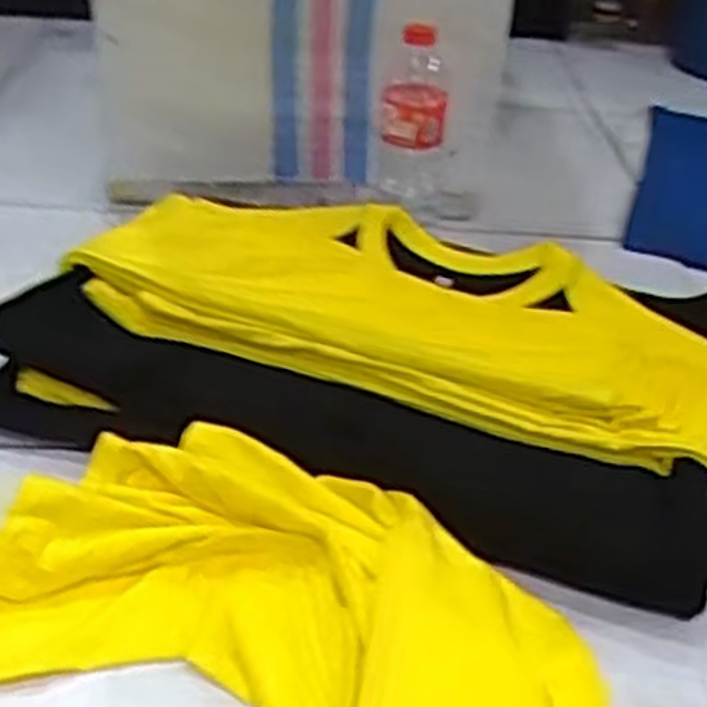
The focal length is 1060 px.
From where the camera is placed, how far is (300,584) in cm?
64.7

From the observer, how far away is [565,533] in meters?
0.71

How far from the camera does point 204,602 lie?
0.67 m

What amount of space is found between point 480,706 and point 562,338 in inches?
13.33

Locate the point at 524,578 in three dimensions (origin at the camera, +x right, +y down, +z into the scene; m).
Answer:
(0.113, 0.148, 0.697)

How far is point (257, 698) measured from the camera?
0.62 meters

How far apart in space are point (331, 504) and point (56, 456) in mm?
222

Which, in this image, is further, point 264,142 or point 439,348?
point 264,142

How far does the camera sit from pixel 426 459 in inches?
29.65

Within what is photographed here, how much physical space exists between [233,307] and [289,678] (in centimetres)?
30.6

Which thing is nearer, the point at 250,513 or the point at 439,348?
the point at 250,513

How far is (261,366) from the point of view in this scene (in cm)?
80.2

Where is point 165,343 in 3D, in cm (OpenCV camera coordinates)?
(-14.5, -0.8, 83.1)

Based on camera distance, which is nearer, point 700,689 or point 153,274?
point 700,689

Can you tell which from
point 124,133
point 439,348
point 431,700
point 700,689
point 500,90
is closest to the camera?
point 431,700

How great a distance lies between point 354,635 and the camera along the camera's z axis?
0.61 metres

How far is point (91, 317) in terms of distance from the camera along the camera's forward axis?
32.79 inches

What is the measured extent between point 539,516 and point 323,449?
0.17 m

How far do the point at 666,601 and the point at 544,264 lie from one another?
31.6 cm

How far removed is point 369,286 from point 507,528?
0.24m

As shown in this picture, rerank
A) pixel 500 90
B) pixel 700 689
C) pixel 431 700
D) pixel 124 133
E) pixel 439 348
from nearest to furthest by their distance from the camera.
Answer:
pixel 431 700 → pixel 700 689 → pixel 439 348 → pixel 124 133 → pixel 500 90

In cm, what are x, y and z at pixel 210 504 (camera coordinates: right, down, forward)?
(-9.2, 9.7, 68.9)

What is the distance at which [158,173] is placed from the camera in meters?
1.13
